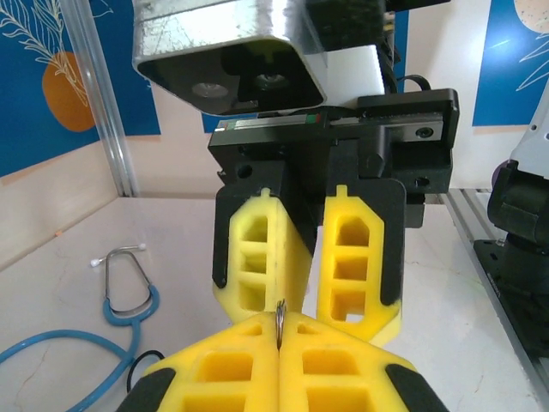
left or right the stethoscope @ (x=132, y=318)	left
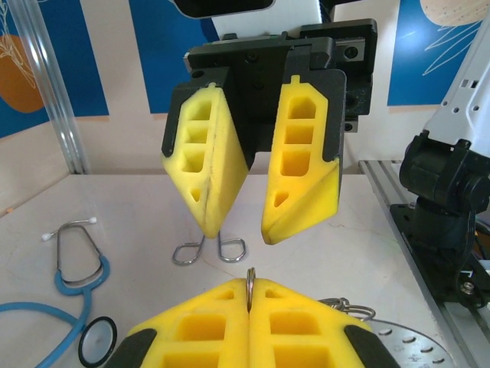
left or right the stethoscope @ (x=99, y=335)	left
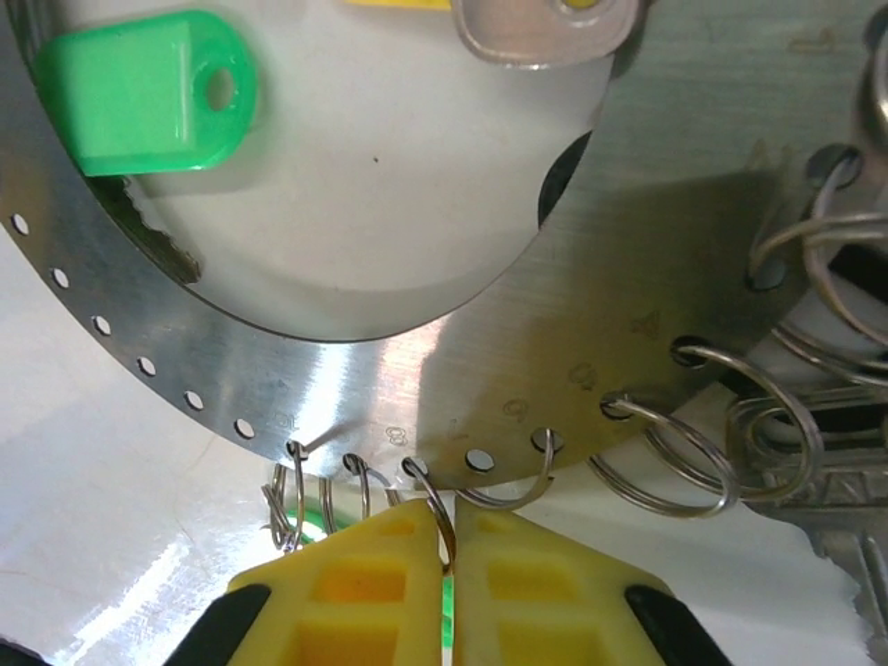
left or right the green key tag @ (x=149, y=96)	left
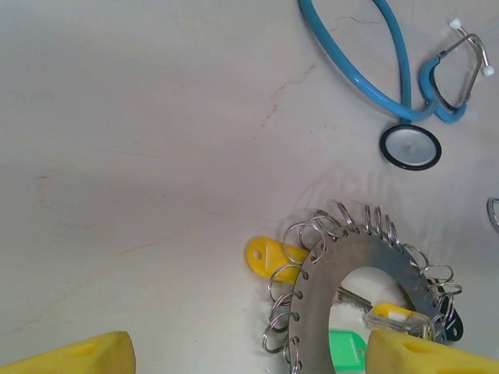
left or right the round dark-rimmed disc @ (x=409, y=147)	right
